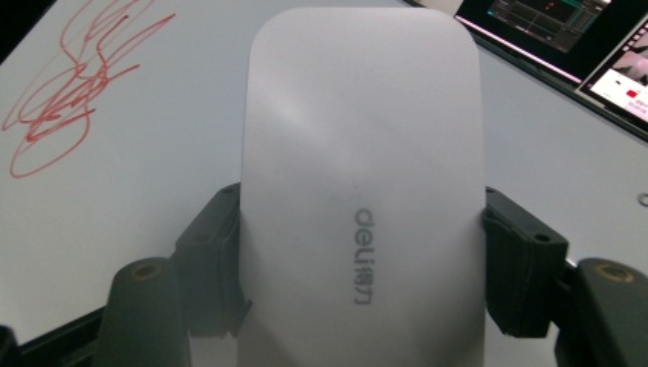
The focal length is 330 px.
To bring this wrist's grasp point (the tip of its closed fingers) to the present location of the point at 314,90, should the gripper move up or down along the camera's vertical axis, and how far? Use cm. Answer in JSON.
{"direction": "up", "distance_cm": 3.0}

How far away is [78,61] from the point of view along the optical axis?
0.226 metres

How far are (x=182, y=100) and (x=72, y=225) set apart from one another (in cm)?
9.9

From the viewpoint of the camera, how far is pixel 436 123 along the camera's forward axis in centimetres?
8.3

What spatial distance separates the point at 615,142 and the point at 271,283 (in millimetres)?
191

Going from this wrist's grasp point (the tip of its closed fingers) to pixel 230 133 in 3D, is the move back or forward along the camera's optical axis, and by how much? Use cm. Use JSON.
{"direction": "forward", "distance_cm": 8.2}

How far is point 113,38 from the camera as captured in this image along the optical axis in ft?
0.733

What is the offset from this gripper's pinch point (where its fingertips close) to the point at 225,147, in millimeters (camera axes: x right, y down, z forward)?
(-66, -27, 81)

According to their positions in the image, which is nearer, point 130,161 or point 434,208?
point 434,208

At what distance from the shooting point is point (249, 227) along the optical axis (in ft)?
0.273

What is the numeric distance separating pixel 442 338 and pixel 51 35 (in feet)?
1.013

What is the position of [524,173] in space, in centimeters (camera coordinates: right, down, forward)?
(10.6, -0.5, 17.3)

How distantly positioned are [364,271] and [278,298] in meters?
0.022

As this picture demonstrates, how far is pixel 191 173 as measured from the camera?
0.631 ft

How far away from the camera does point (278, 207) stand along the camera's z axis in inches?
3.25

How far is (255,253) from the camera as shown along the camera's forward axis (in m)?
0.083

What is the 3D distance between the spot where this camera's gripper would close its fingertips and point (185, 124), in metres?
0.134

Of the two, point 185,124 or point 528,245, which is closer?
point 528,245

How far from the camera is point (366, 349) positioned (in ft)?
0.262

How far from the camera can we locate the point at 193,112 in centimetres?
20.1

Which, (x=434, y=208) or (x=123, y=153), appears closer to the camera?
(x=434, y=208)

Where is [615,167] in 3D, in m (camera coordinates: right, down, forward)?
(0.148, -0.008, 0.167)

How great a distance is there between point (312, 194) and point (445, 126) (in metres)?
0.037

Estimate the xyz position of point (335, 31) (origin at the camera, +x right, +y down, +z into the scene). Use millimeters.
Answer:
(3, -39, 86)

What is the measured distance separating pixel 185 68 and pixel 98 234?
0.113 m
